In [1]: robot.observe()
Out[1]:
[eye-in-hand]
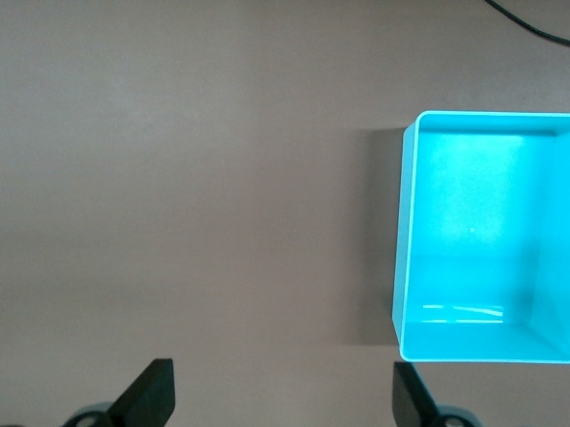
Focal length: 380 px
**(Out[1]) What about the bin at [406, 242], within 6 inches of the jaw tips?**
no

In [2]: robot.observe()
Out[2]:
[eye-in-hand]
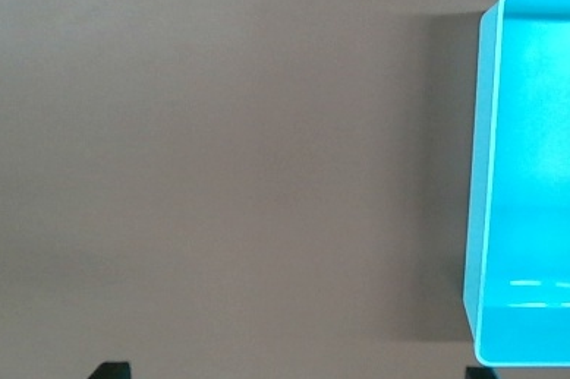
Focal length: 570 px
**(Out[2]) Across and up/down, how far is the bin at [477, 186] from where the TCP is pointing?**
right 5.5 inches, then up 0.2 inches

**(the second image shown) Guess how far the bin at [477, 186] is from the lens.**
20.7 inches

